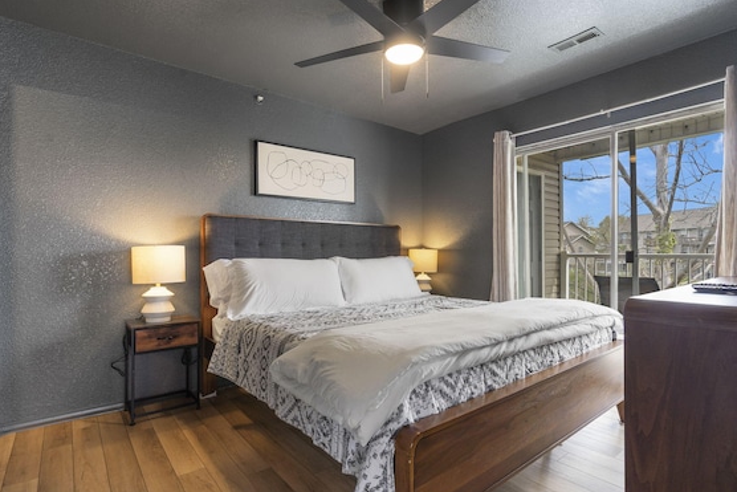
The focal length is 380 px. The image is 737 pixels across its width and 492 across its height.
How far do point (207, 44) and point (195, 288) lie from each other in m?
1.85

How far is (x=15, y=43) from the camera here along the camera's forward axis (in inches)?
100

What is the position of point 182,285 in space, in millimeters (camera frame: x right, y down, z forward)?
(-1498, 326, 3106)

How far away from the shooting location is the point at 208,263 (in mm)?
3116

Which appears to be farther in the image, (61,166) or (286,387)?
(61,166)

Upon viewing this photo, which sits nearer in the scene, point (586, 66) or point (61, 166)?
point (61, 166)

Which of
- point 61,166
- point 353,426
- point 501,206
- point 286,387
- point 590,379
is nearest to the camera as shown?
point 353,426

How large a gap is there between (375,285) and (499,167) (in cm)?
175

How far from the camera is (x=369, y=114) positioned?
4165 mm

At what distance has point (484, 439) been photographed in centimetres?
151

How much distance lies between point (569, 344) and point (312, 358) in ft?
4.92

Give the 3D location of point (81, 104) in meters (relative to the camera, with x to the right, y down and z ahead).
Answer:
(-2.00, -0.99, 2.75)

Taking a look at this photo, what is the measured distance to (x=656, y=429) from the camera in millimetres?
759

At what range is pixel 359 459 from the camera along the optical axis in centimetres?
144

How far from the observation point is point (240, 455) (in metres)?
2.16

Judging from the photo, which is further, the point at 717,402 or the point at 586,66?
the point at 586,66

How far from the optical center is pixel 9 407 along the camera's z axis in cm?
246

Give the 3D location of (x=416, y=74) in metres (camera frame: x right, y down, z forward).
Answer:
(0.41, -1.44, 3.25)

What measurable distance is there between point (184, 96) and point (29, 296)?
1.82 metres

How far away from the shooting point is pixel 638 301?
808mm

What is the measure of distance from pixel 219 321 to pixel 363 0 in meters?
2.28

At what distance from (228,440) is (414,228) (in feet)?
10.3

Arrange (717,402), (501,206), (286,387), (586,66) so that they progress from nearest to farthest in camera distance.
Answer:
(717,402) < (286,387) < (586,66) < (501,206)
